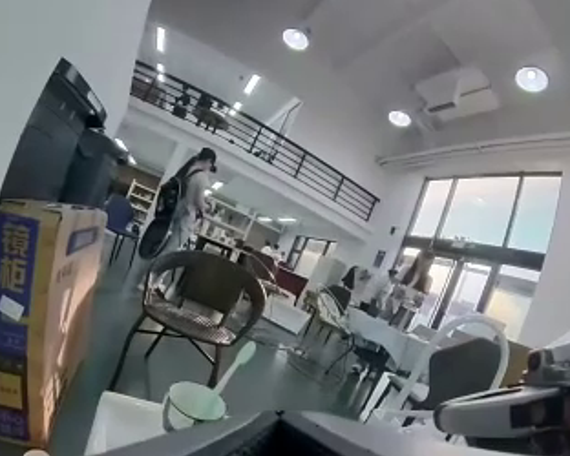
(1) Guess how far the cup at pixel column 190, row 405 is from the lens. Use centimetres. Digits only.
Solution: 26.3
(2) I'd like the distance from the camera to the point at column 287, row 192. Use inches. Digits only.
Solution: 252.3
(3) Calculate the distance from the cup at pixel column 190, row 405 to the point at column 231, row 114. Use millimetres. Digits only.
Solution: 6617
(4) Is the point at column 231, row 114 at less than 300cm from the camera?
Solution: no
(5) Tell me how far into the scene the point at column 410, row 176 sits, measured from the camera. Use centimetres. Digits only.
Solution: 712.4
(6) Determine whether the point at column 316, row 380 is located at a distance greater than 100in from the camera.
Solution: no
